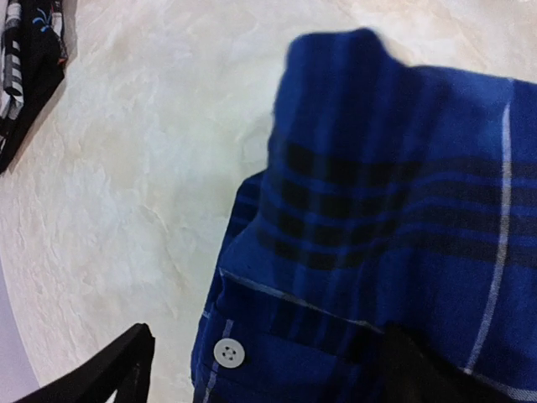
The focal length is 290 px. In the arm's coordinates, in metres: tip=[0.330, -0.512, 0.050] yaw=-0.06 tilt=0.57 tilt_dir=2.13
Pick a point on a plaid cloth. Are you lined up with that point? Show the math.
Plaid cloth: pixel (390, 209)
Going straight down, the gripper lands at: (273, 337)
Offset right in the picture ≈ 0.040 m
Offset up in the picture ≈ 0.048 m
Picture right, in the arm's axes = (cos(yaw), sin(yaw)) = (cos(-0.06), sin(-0.06)) = (0.998, -0.060)
Picture up, in the arm's axes = (-sin(yaw), cos(yaw)) = (0.060, 0.998)
Move = offset right × picture right + offset up × picture up = 0.040 × (0.998, -0.060) + 0.048 × (0.060, 0.998) = (0.043, 0.046) m
Target = tip + move = (0.330, -0.512) + (0.043, 0.046) = (0.373, -0.466) m
Length of the move = √(0.043² + 0.046²) = 0.063 m
Lined up (within 0.02 m)? 0.063 ≥ 0.02, so no
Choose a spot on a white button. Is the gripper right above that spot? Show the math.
White button: pixel (228, 348)
Going straight down, the gripper lands at: (273, 337)
Offset right in the picture ≈ -0.017 m
Offset up in the picture ≈ -0.006 m
Picture right, in the arm's axes = (cos(yaw), sin(yaw)) = (cos(-0.06), sin(-0.06)) = (0.998, -0.060)
Picture up, in the arm's axes = (-sin(yaw), cos(yaw)) = (0.060, 0.998)
Move = offset right × picture right + offset up × picture up = -0.017 × (0.998, -0.060) + (-0.006) × (0.060, 0.998) = (-0.017, -0.005) m
Target = tip + move = (0.330, -0.512) + (-0.017, -0.005) = (0.313, -0.517) m
Length of the move = √((-0.017)² + (-0.005)²) = 0.018 m
Lined up (within 0.02 m)? 0.018 < 0.02, so yes
